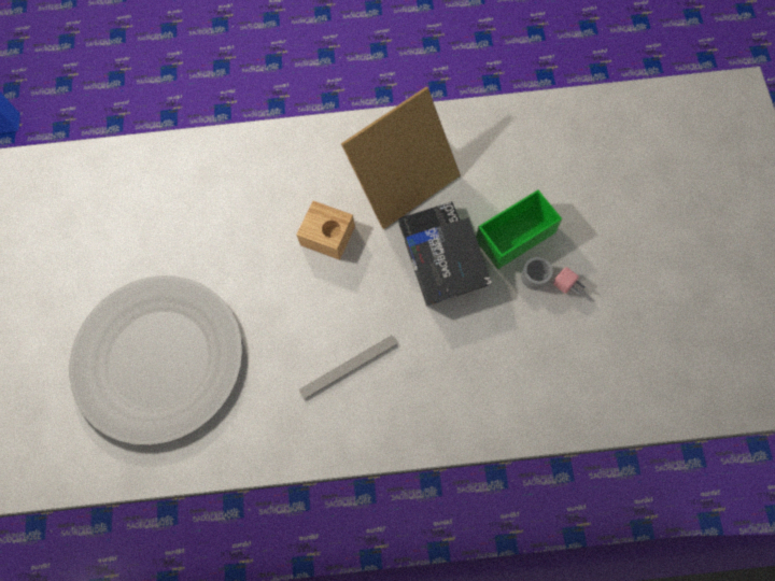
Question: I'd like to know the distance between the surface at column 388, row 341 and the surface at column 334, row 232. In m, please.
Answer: 0.185m

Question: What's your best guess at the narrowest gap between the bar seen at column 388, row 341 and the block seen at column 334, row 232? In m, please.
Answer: 0.143m

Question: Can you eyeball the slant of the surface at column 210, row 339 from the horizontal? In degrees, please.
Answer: 17 degrees

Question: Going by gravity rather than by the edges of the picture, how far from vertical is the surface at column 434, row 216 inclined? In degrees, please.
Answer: 90 degrees

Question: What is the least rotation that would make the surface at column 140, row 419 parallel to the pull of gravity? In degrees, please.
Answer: 74 degrees

